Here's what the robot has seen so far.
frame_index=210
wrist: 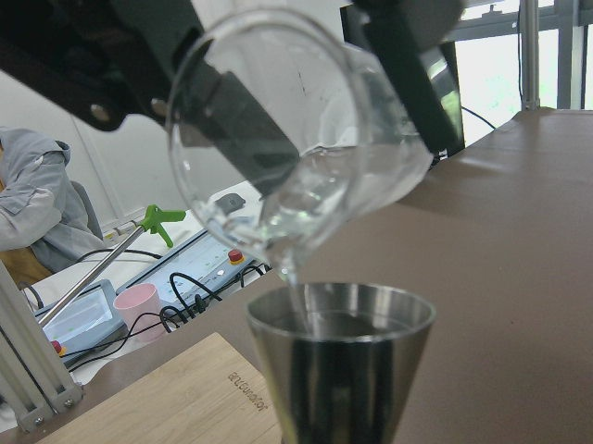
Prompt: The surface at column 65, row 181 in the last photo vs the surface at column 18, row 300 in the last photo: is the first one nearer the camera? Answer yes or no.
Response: No

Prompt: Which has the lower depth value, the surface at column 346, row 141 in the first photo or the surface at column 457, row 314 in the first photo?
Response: the surface at column 346, row 141 in the first photo

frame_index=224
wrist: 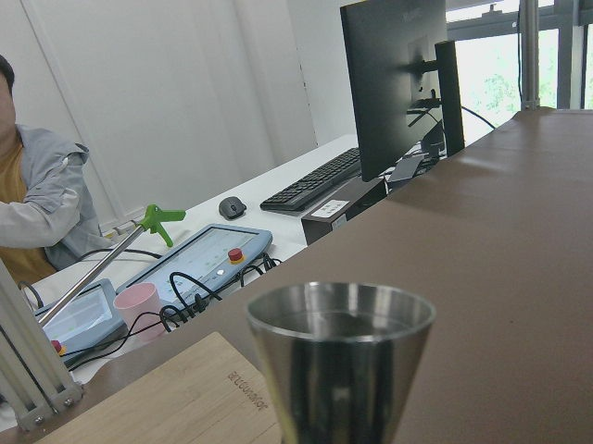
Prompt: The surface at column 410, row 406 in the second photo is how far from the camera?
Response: Estimated at 40.4 cm.

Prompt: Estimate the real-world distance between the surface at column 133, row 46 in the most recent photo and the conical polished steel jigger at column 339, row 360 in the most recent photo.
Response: It comes to 255.9 cm.

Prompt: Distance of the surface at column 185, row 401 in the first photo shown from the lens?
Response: I'd estimate 45.0 cm.

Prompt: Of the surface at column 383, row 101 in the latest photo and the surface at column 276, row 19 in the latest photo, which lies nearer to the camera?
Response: Should be the surface at column 383, row 101 in the latest photo.

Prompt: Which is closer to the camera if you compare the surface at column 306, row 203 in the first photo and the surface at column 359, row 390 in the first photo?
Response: Closer: the surface at column 359, row 390 in the first photo

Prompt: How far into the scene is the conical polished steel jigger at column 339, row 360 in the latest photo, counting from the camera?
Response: I'd estimate 9.5 cm.

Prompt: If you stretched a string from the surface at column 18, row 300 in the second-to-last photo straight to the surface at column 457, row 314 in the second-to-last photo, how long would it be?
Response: Around 47.7 cm, point to point.

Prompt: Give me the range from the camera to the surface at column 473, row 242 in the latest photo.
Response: It's about 62.2 cm away.

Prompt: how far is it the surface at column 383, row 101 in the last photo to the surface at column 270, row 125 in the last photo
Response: It's about 173.0 cm.

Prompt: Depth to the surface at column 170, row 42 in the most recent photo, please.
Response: 239.7 cm or so.

